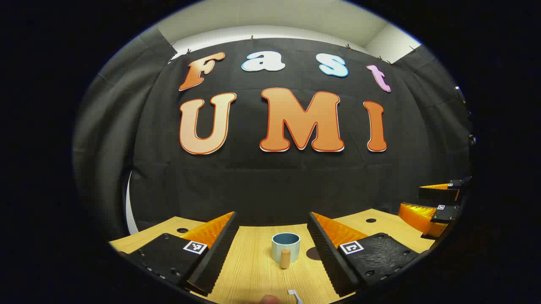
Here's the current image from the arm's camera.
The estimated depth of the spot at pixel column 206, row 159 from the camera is 58.1 centimetres.
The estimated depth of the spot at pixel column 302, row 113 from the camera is 57.7 centimetres.
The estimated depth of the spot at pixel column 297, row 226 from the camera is 58.3 centimetres.
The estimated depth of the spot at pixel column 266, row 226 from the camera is 59.2 centimetres.
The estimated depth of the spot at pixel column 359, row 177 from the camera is 58.8 centimetres.
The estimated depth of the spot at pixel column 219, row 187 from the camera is 58.1 centimetres.
